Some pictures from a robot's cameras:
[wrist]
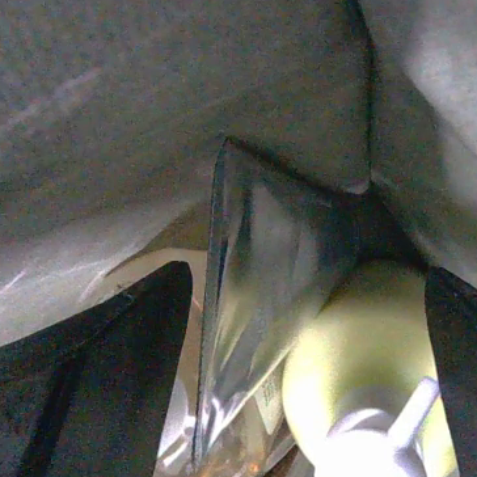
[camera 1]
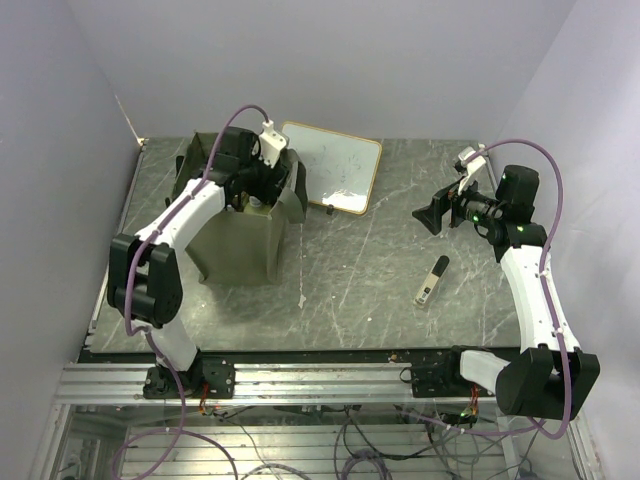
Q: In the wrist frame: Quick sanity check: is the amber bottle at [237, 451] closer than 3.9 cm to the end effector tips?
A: nope
